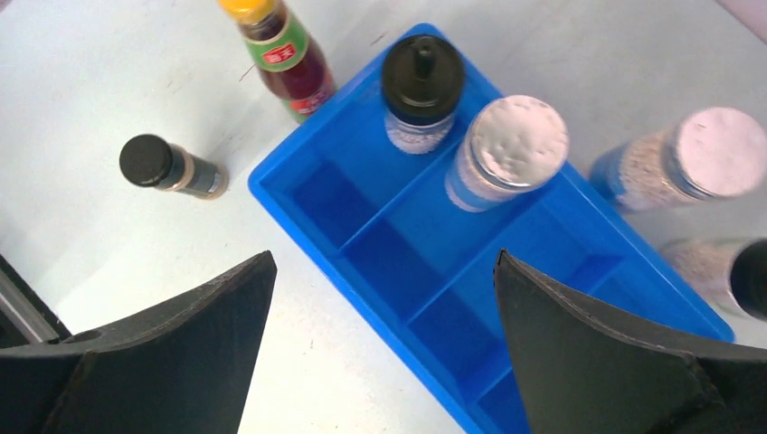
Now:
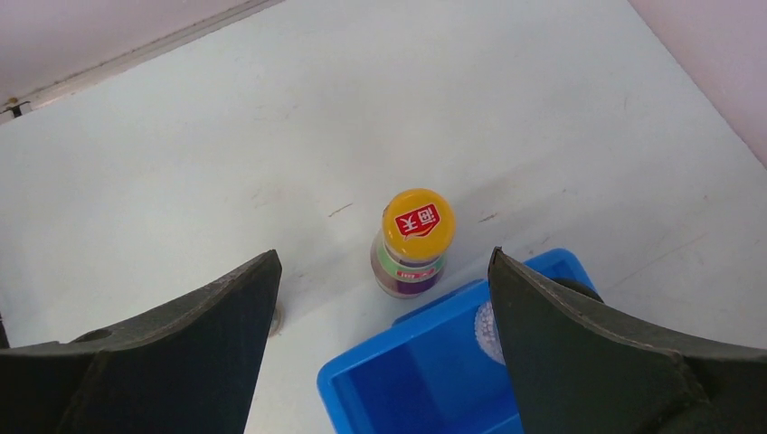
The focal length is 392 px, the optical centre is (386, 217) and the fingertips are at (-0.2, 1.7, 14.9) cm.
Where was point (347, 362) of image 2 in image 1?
[268, 167]
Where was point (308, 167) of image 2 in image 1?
[208, 44]
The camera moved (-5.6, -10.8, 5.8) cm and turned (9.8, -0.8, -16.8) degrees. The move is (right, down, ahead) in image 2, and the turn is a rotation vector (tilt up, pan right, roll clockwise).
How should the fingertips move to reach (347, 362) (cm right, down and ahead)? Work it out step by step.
In image 1: (268, 167)
Lens distortion: small
With the camera's turn undone = (268, 167) rotated by (-9.8, 0.8, 16.8) degrees = (285, 203)
Parallax in y = 203 - 362 = -159 px
Pixels from centre = 203 - 217 = -14 px
Depth = (focal length · move down - pixels from centre · move ahead) / parallax = (392 · (-10.8) - (-14) · 5.8) / (-159) = (-4233.6 - (-81.2)) / (-159) = -4152.4 / (-159) = 26.1 cm
Right of the camera = (x - centre x) · depth / focal length = (347 - 386) · 26.1 / 392 = -2.6 cm
Down from the camera = (y - centre y) · depth / focal length = (362 - 217) · 26.1 / 392 = 9.7 cm
From the fingertips = (right, down, depth) - fingertips = (-2.6, 9.7, 26.1) - (-0.2, 1.7, 14.9) = (-2.4, 8.0, 11.2) cm
Would closing now pinch that exact spot? no
